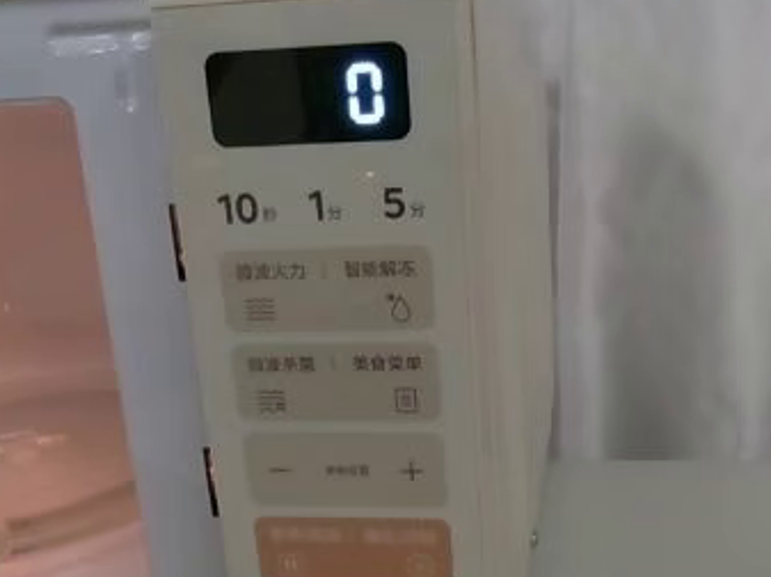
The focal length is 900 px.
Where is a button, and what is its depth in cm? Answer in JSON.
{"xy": [293, 470], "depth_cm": 25.6}
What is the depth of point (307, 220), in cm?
23.5
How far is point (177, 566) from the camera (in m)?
0.274
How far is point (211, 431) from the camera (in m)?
0.256
